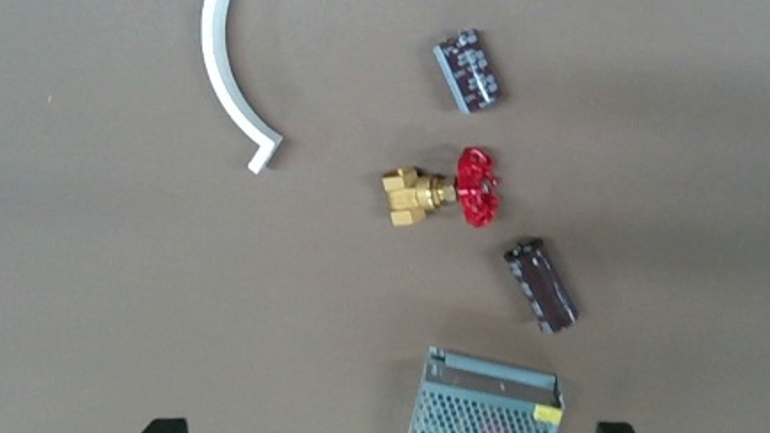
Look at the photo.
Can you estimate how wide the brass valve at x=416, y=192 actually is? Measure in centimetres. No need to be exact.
4 centimetres

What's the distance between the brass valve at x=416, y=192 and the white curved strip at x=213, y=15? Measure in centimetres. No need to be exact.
17 centimetres

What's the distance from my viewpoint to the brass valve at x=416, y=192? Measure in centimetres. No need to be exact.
45 centimetres

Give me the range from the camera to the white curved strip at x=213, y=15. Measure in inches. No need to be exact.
17 inches

